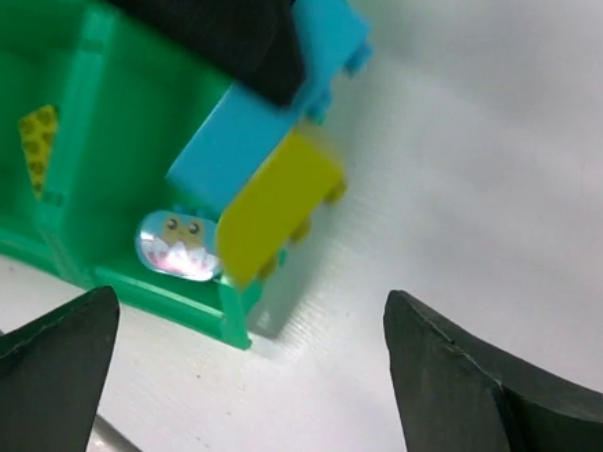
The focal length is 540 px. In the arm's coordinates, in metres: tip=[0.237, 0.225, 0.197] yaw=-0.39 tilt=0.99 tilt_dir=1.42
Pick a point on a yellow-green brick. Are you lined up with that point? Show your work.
Yellow-green brick: pixel (278, 201)
Spot straight below the gripper: (371, 286)
Error right in the picture ≈ 0.009 m (measured parallel to the ground, though from here the point appears left of the landing spot)
Error up in the picture ≈ 0.026 m
Picture right, in the arm's axes = (cos(yaw), sin(yaw)) = (cos(-0.39), sin(-0.39)) = (0.925, -0.380)
Picture up, in the arm's axes = (-sin(yaw), cos(yaw)) = (0.380, 0.925)
Move = error right · picture right + error up · picture up = 0.009 · (0.925, -0.380) + 0.026 · (0.380, 0.925) = (0.018, 0.021) m
Goal = tip + move = (0.237, 0.225) + (0.018, 0.021) = (0.255, 0.246) m
Distance to move = √(0.018² + 0.021²) = 0.028 m
Lined up (within 0.02 m)? 0.028 ≥ 0.02, so no
